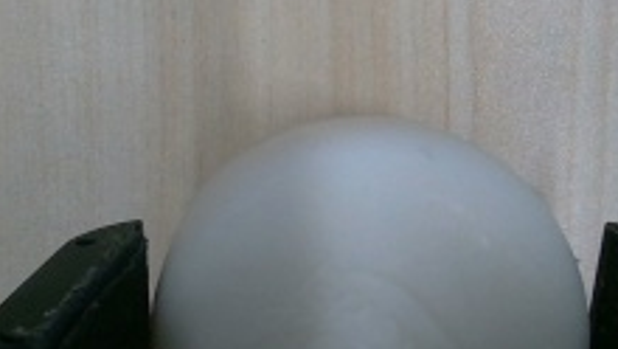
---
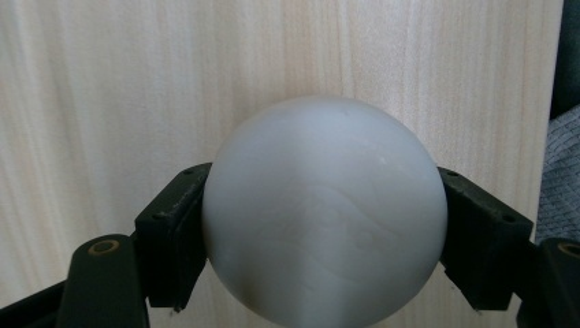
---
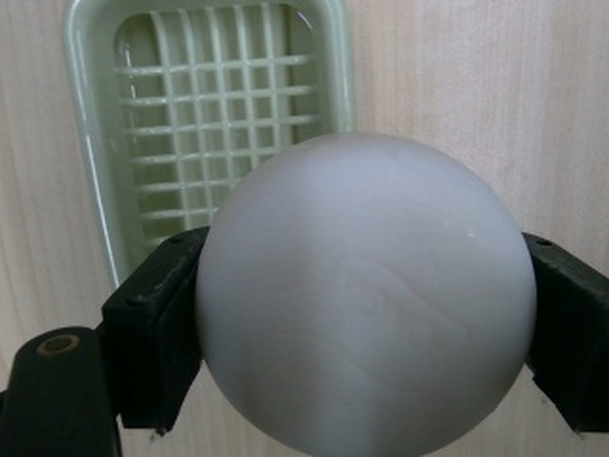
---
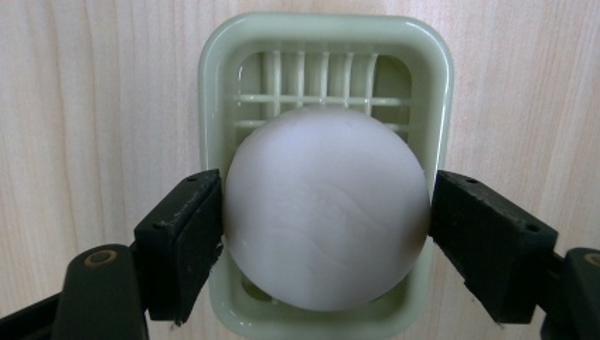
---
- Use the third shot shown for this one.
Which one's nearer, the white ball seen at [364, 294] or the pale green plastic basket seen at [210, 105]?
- The white ball, I think.
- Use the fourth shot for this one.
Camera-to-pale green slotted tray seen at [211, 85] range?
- Roughly 9.9 centimeters from the viewpoint.
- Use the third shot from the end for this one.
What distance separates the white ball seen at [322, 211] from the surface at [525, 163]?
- My estimate is 10.9 centimeters.
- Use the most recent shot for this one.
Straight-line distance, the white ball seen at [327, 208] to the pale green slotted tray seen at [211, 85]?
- It comes to 5.7 centimeters.
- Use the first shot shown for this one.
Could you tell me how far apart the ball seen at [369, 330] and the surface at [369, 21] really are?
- About 6.5 centimeters apart.
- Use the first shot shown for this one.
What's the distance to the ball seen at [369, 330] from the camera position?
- It's about 7.1 centimeters away.
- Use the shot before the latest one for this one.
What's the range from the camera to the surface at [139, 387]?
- Around 7.0 centimeters.
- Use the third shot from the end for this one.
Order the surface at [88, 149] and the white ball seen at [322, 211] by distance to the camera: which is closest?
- The white ball seen at [322, 211], by the look of it.
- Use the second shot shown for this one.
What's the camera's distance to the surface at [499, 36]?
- Maybe 11.4 centimeters.
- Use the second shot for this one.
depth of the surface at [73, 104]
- Its depth is about 11.4 centimeters.
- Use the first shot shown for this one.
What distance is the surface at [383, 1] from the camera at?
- Approximately 11.6 centimeters.
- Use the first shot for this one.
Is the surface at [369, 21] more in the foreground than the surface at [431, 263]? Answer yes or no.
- No
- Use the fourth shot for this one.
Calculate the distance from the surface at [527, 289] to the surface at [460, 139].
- Straight line: 8.4 centimeters.
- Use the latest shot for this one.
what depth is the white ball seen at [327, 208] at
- Depth: 7.1 centimeters.
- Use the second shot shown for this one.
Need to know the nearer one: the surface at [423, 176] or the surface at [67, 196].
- The surface at [423, 176] is closer.
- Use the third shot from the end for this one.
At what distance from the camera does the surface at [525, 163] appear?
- Somewhere near 12.5 centimeters.
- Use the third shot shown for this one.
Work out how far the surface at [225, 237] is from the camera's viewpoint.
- The camera is 7.4 centimeters from the surface at [225, 237].
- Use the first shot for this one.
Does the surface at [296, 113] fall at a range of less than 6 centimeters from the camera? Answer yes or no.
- No
